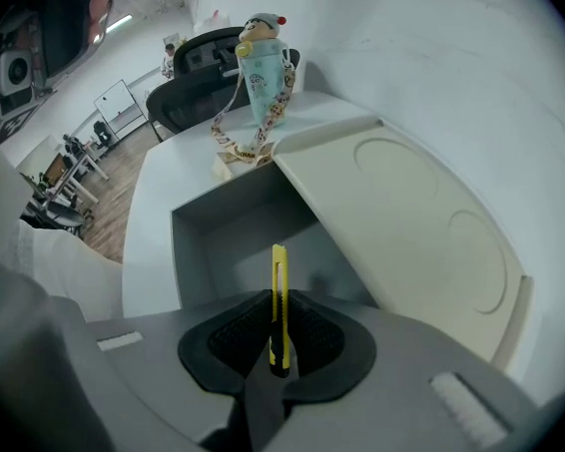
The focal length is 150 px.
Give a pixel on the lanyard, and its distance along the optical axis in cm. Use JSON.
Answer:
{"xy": [264, 129], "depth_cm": 23.2}

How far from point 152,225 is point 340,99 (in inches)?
21.20

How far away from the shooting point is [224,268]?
144mm

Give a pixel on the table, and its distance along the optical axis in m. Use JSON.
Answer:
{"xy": [149, 233], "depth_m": 0.178}

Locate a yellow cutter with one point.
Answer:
[280, 293]

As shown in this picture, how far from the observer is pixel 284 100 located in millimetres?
217

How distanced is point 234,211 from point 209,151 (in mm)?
190

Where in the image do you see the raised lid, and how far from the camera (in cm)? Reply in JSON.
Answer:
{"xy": [409, 226], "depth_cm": 7.8}

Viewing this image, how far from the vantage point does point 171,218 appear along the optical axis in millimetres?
110

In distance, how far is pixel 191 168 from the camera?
23.7 centimetres

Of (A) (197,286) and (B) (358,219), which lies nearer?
(B) (358,219)

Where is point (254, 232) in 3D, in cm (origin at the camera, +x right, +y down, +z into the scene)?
(-3.1, 0.8, 15.9)

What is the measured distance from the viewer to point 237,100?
34.1 cm

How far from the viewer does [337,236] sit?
84 mm

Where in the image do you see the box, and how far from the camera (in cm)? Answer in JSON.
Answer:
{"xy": [194, 255], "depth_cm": 12.3}

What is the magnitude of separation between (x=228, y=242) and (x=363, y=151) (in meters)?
0.16

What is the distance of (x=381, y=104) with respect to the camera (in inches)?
9.67

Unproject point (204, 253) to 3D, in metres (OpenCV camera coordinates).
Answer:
(-0.082, 0.030, 0.146)

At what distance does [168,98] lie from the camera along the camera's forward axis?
24.4 cm

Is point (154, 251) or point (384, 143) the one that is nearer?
point (384, 143)

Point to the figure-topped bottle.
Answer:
(262, 70)

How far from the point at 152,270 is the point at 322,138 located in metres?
0.24
